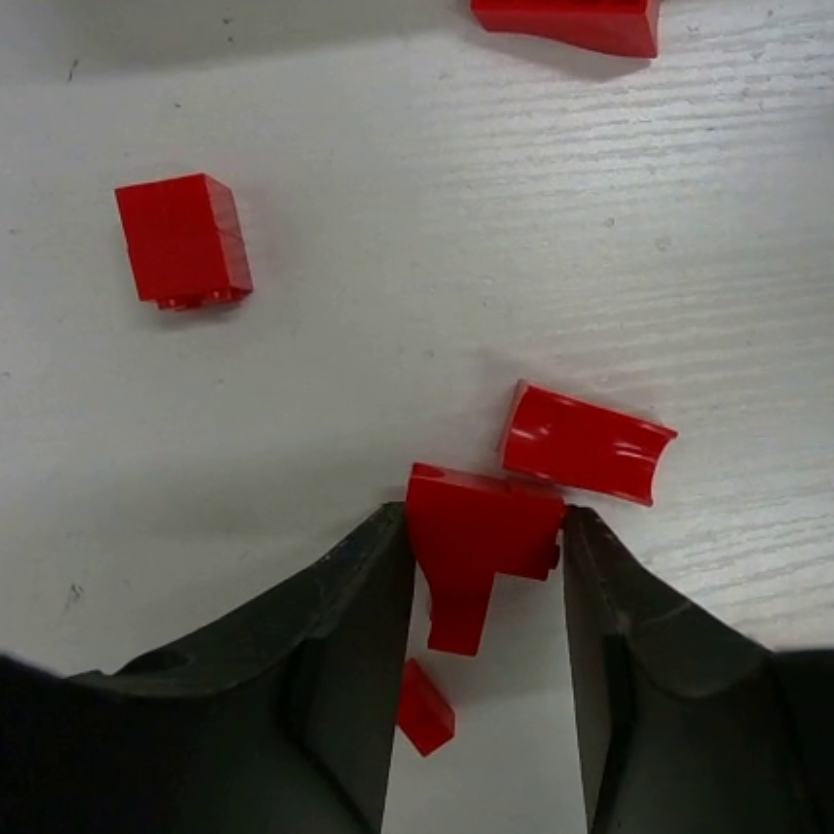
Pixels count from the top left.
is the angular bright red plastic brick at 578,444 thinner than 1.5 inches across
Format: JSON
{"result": true}

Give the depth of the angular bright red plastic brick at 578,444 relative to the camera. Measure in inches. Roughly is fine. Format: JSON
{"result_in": 6}

